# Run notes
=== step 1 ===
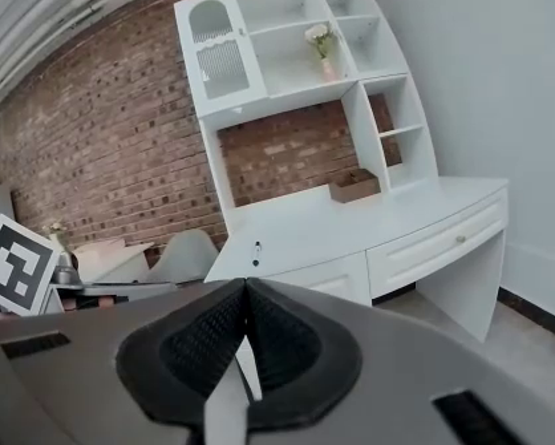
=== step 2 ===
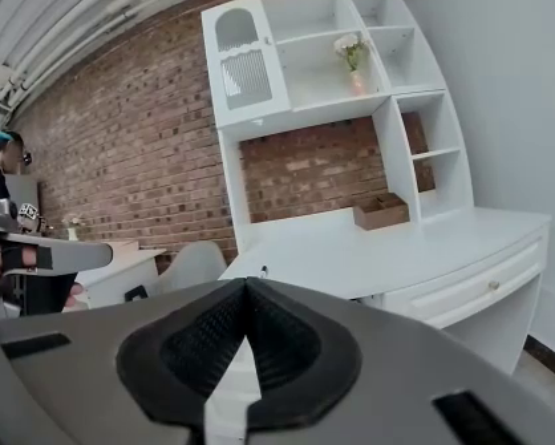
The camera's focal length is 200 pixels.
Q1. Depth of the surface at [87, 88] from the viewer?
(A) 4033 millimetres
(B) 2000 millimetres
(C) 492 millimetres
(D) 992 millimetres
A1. (D)

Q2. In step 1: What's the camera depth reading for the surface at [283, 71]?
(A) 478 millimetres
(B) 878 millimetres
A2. (B)

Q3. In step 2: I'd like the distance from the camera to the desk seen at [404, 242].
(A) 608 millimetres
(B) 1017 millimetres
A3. (A)

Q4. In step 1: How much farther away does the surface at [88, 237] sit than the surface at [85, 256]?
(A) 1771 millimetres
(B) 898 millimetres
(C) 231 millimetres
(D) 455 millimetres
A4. (C)

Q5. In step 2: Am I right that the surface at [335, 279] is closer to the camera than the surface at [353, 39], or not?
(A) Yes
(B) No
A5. (A)

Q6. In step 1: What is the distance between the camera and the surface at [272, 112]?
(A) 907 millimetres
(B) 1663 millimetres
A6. (A)

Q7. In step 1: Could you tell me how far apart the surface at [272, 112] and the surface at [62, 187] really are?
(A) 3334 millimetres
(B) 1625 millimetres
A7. (B)

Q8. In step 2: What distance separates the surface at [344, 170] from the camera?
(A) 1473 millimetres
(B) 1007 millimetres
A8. (B)

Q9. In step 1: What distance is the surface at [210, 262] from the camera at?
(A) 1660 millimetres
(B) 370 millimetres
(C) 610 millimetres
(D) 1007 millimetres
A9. (D)

